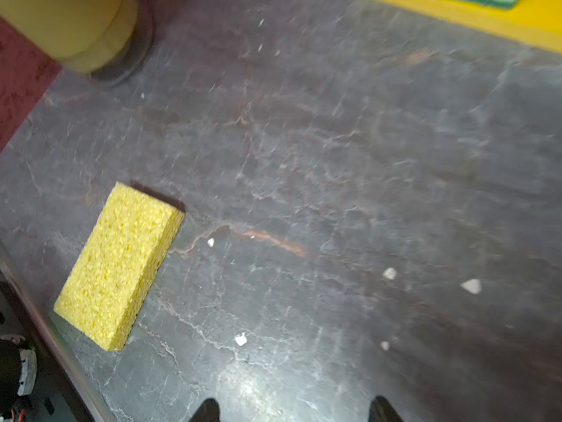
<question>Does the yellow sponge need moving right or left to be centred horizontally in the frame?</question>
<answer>right</answer>
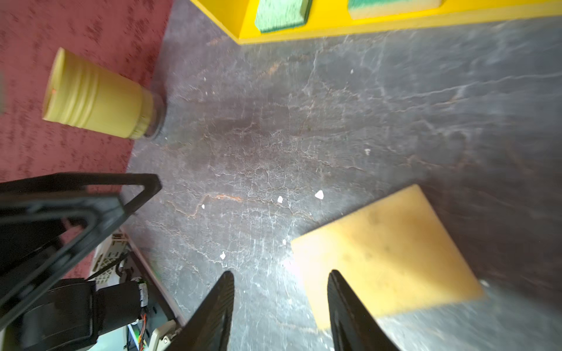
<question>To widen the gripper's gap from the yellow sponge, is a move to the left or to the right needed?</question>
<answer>left</answer>
